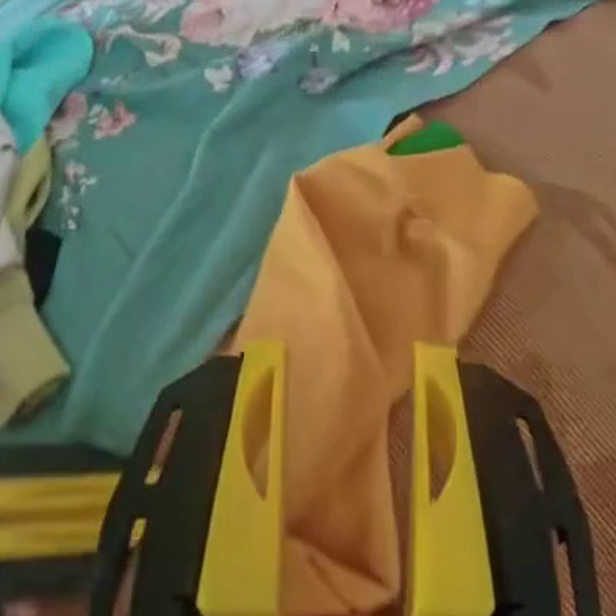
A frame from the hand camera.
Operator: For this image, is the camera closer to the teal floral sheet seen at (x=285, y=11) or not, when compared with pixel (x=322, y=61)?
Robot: No.
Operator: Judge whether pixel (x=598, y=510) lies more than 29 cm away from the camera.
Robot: No.
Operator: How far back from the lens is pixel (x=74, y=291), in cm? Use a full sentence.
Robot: Pixel (x=74, y=291) sits 31.3 cm from the camera.
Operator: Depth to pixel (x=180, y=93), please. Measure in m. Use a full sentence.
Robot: Relative to the camera, pixel (x=180, y=93) sits at a depth of 0.363 m.
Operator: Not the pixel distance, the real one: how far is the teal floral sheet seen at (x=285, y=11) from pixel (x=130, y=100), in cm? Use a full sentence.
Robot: The distance separating the teal floral sheet seen at (x=285, y=11) and pixel (x=130, y=100) is roughly 18.2 cm.
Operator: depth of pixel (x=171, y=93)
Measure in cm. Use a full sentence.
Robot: From where the picture was taken, pixel (x=171, y=93) is about 36.9 cm away.
